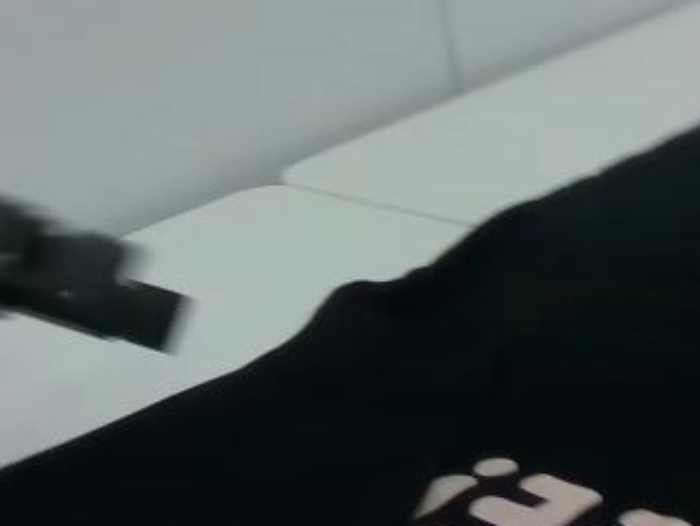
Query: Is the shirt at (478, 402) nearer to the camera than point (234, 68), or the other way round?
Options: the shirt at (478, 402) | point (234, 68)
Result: the shirt at (478, 402)
